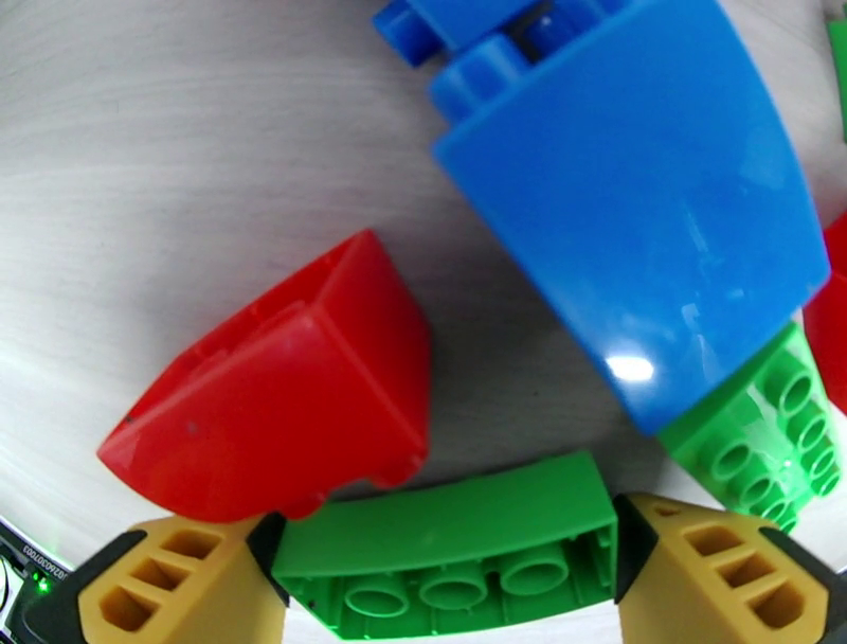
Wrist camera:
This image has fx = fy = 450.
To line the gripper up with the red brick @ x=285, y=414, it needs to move 0.018 m left.
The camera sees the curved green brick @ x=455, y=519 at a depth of 0.074 m.
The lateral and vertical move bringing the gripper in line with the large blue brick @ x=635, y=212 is 0.015 m right and 0.076 m up.
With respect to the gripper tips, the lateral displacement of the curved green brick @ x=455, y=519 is 0.001 m right.
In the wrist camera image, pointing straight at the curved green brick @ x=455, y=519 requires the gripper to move up.
